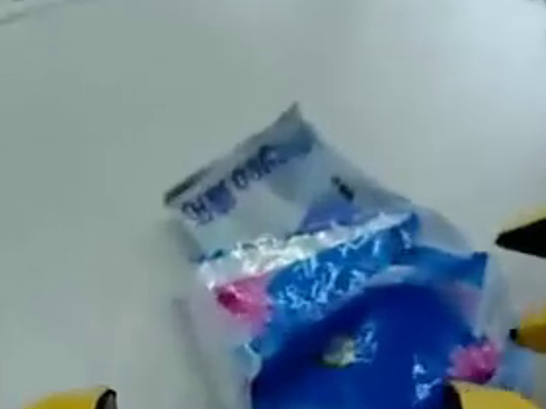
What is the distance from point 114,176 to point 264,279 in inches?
4.33

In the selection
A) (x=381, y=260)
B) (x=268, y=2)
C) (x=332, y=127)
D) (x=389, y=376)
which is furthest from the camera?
(x=268, y=2)

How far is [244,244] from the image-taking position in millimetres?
193

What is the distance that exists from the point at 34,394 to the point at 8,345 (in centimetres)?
2.7

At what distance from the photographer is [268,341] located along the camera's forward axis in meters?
0.15

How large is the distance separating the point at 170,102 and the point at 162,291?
13.5cm

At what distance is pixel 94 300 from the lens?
181mm

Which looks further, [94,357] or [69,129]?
[69,129]

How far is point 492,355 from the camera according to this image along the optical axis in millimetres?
180

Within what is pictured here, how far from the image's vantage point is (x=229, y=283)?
17.4 cm

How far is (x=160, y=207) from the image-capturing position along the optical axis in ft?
0.72

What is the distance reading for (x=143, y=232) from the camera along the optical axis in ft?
0.68

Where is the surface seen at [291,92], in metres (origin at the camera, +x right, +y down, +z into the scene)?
(0.014, -0.083, 0.300)

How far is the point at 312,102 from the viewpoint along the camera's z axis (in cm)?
29.9

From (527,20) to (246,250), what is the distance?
2.501 feet

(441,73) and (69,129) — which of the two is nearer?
(69,129)

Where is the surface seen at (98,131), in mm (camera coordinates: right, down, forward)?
(-108, -46, 240)
